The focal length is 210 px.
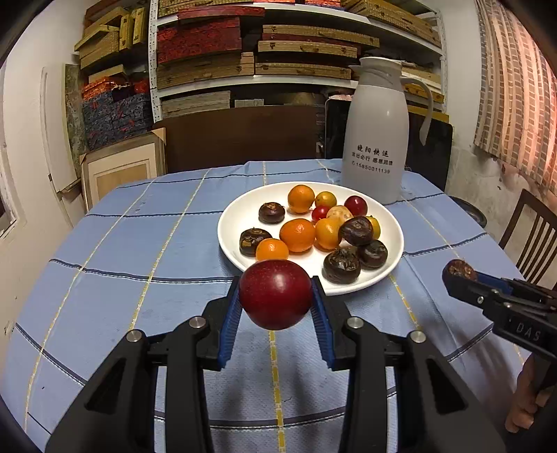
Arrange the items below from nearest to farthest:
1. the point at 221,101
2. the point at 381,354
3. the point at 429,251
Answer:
the point at 381,354 → the point at 429,251 → the point at 221,101

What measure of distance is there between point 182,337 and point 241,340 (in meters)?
0.135

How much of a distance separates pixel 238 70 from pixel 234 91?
0.139 meters

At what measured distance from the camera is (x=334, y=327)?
7.4 cm

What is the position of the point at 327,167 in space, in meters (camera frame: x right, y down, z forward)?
(0.142, -0.168, 0.552)

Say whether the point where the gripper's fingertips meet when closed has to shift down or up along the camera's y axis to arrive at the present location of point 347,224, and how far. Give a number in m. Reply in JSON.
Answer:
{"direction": "up", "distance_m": 0.041}

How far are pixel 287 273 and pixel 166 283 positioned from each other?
0.674 feet

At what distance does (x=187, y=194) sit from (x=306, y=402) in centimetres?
44.3

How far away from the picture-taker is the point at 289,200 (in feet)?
1.120

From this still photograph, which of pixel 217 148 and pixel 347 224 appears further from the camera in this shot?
pixel 217 148

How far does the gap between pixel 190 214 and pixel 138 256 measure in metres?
0.132

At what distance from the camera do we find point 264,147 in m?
1.089

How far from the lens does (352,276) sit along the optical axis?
0.712ft

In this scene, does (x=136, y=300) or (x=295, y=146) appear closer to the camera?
(x=136, y=300)

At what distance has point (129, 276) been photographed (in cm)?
24.4

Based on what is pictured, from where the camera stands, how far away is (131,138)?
919 millimetres

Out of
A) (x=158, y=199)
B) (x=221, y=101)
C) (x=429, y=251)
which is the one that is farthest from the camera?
(x=221, y=101)

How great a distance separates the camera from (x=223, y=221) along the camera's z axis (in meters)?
0.291

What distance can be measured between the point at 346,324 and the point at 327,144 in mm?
1181

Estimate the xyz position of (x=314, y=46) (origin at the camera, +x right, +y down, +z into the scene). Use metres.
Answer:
(0.203, -0.952, 0.800)

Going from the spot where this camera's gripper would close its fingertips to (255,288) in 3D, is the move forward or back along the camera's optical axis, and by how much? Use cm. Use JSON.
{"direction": "back", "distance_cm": 3.5}

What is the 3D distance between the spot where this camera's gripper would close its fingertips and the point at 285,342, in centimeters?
8.8

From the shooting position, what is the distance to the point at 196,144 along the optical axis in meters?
1.024

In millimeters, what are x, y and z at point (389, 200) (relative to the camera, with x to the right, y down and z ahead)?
(237, -59, 397)

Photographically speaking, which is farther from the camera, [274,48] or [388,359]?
[274,48]

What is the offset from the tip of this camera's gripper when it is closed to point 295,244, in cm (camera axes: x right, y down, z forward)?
(2.4, -1.7, 12.8)

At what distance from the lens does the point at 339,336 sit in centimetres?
7.1
